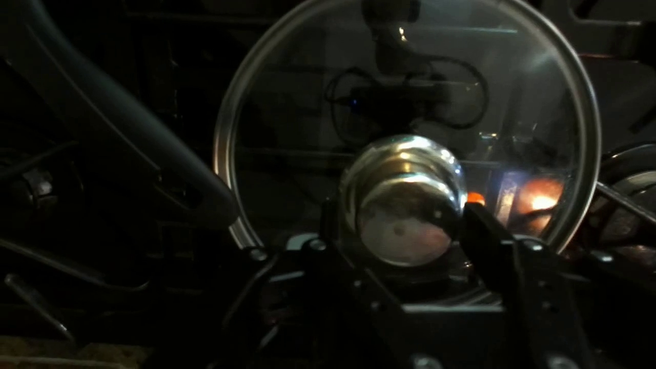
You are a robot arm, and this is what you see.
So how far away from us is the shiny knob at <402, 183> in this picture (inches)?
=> That's 5.9in.
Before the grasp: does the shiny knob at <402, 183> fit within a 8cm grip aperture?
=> Yes
